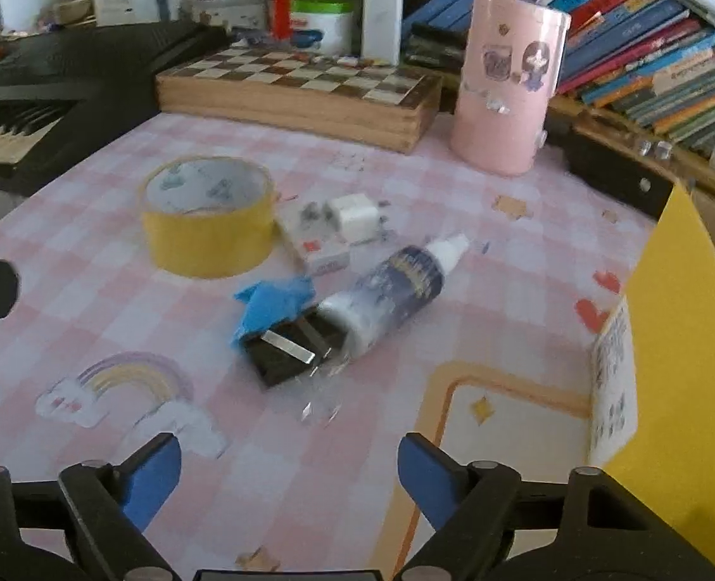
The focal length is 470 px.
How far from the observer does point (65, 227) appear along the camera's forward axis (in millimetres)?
311

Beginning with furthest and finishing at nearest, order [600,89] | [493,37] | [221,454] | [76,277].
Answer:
[600,89], [493,37], [76,277], [221,454]

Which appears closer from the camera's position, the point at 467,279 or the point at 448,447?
the point at 448,447

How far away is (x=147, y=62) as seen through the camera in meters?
0.491

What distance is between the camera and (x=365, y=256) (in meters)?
0.309

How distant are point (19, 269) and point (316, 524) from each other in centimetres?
26.7

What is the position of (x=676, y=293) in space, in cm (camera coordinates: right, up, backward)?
(13.7, 0.2, -16.8)

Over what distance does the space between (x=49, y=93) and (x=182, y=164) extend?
371mm

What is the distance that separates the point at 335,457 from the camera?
20.2 centimetres

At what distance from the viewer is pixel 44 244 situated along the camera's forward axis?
29.5 cm

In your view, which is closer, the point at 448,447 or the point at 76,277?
the point at 448,447

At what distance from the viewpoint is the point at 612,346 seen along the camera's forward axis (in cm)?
22.9

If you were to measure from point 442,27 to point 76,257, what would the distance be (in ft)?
1.667

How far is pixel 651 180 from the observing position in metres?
0.393

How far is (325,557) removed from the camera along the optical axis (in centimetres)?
16.7

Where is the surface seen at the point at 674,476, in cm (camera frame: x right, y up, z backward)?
(10.9, -5.8, -12.3)

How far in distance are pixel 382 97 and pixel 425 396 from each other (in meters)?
0.296

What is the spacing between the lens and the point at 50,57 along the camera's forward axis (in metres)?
0.545

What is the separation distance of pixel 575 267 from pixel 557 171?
167mm

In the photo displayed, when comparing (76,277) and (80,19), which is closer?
(76,277)

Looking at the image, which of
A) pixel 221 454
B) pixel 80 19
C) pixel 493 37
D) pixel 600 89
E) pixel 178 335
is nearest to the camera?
pixel 221 454

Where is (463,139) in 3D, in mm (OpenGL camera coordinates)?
(102, 142, -425)

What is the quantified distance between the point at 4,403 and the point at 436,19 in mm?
615
